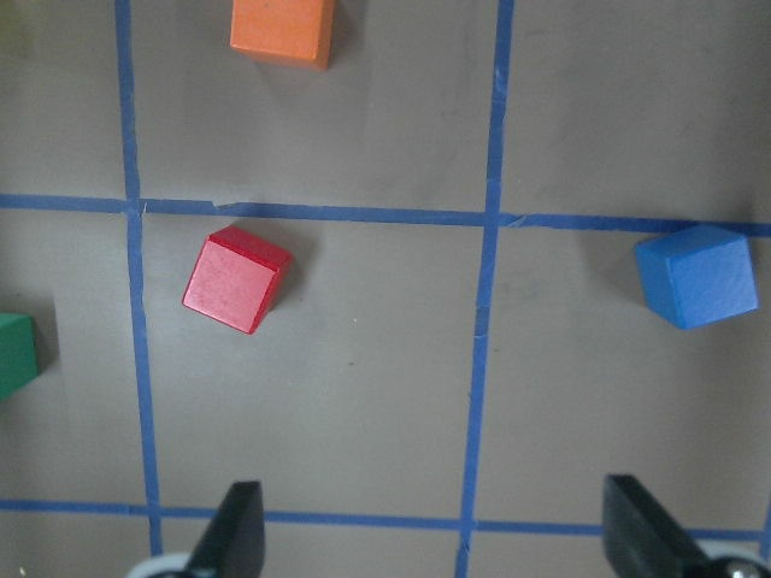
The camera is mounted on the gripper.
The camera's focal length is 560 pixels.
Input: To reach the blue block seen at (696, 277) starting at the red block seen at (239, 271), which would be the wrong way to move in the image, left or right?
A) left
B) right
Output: A
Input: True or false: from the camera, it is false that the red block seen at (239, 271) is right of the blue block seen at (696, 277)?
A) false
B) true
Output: B
